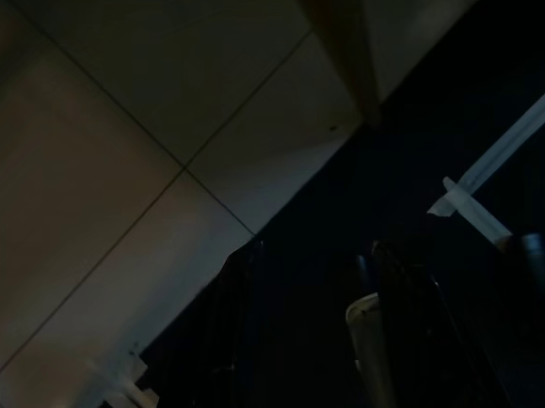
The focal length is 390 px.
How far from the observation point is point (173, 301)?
2.184ft

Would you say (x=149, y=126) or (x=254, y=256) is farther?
(x=149, y=126)

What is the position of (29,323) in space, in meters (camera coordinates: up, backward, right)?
(-0.223, -0.723, -0.449)

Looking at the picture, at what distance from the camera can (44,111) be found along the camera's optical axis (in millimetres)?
836

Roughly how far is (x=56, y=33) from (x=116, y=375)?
71.7 cm

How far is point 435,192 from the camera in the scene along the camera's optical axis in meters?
0.612

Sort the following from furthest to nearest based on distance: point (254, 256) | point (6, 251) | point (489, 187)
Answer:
point (6, 251) → point (489, 187) → point (254, 256)

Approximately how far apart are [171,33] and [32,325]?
2.037 feet

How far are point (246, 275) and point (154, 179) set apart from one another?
648mm

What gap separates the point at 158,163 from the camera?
0.704 meters

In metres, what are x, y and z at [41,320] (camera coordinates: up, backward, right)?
(-0.215, -0.718, -0.425)

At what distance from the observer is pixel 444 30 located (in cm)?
64.5

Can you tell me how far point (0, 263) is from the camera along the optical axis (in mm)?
777

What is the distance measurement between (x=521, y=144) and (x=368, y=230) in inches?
11.18

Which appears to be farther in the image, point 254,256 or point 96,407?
point 96,407

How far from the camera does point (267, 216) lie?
25.70 inches

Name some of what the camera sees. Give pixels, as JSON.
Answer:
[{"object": "tiled floor", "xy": [96, 172]}]

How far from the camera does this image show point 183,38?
768 millimetres
